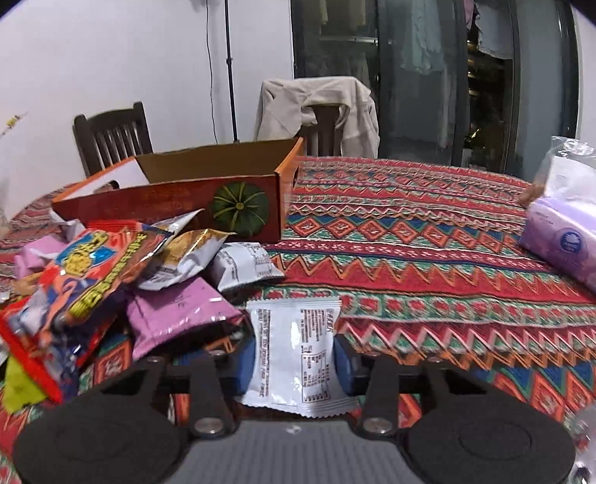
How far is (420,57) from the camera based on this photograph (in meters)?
1.856

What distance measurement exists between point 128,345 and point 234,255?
0.104 metres

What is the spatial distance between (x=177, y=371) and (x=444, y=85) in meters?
2.626

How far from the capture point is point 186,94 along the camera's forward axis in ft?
4.562

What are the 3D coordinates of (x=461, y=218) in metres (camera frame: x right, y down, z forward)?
(0.212, -0.036, 0.332)

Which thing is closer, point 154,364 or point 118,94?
point 154,364

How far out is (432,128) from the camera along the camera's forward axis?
2.128 meters

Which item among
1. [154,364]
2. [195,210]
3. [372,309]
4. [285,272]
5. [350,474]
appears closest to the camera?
[350,474]

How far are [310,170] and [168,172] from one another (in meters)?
0.266

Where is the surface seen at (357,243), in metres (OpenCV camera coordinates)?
(0.058, 0.001, 0.279)

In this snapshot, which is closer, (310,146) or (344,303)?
(344,303)

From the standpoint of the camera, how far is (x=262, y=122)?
1206 millimetres

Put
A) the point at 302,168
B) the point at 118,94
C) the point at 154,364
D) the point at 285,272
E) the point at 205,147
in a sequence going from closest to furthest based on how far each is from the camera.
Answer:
the point at 154,364
the point at 285,272
the point at 205,147
the point at 302,168
the point at 118,94

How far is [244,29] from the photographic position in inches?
56.94

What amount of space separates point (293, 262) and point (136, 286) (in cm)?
13.4

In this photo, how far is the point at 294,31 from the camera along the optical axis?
1.548m

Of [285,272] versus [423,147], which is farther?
[423,147]

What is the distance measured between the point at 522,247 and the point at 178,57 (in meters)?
1.704

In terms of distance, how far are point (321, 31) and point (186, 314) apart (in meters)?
2.402

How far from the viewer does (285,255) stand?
10.31 inches

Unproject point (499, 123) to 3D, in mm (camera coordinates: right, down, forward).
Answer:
(2372, -1497, 2585)

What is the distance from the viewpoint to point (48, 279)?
0.147 metres

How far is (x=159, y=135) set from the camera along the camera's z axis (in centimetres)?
123.8
